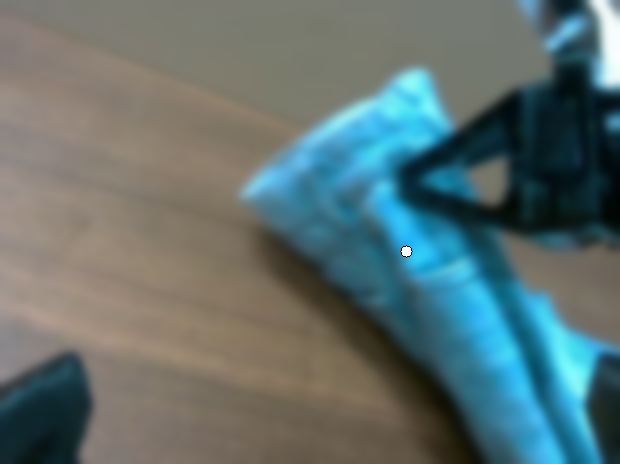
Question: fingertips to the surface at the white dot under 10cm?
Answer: No

